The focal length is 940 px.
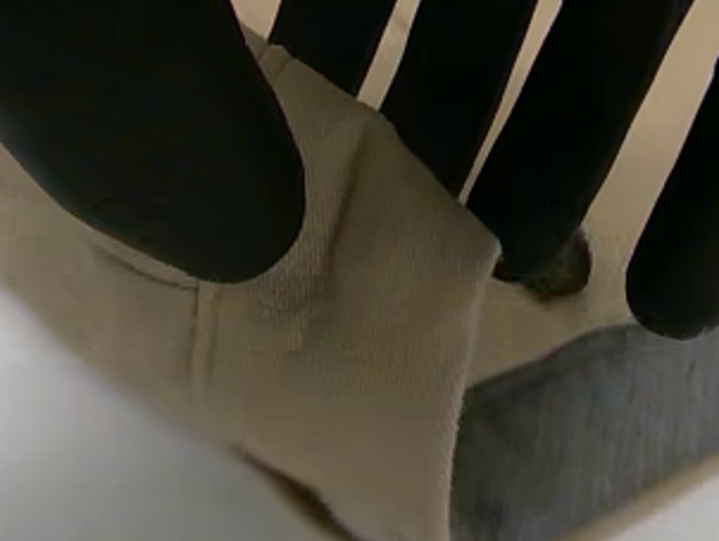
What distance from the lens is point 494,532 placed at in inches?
7.12

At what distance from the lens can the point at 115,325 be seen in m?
0.173

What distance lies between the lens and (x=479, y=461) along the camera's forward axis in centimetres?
18.9

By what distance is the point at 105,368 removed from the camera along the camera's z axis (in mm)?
173

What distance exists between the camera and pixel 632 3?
125 mm

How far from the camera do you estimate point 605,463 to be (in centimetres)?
19.5

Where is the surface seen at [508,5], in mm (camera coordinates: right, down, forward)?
(21, -37, 131)

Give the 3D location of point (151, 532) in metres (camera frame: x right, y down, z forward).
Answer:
(-0.036, 0.046, 0.164)

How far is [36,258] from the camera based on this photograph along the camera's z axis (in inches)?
6.99

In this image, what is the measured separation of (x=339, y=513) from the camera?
17.0 centimetres

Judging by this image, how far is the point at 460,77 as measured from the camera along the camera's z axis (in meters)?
0.134

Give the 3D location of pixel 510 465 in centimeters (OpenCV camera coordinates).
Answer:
(3.1, 4.0, 19.0)
